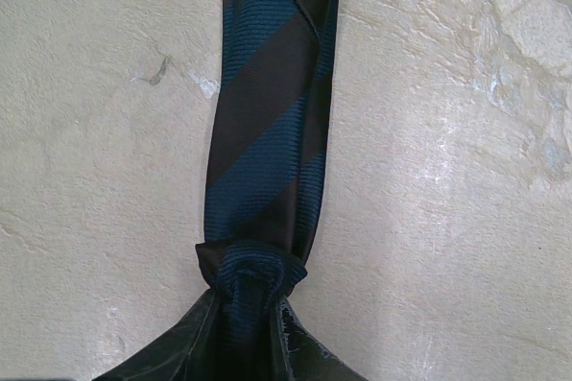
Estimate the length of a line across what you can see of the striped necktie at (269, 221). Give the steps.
True size ≈ 4.0 cm
Edges: (204, 214), (315, 227)
Size in the image = √((315 - 204)² + (227 - 214)²) = 112 px
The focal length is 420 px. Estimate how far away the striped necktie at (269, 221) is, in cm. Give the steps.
Distance from the camera = focal length × true size / size in the image = 420 × 4.0 / 112 = 15.0 cm
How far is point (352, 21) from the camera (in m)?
0.154
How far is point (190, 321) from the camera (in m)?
0.110
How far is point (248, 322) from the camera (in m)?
0.124
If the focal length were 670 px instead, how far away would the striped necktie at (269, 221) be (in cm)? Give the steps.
Distance from the camera = focal length × true size / size in the image = 670 × 4.0 / 112 = 23.9 cm
